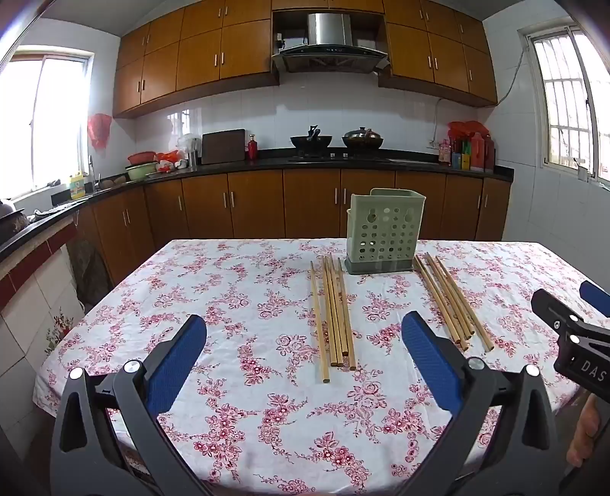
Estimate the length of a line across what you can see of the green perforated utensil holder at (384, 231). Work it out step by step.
Actual size ≈ 15.7 cm
Edges: (381, 273), (388, 188)
Apparent size = √((388 − 381)² + (273 − 188)²) = 85 px
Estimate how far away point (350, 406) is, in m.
0.181
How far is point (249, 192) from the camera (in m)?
1.531
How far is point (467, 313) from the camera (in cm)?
28.4
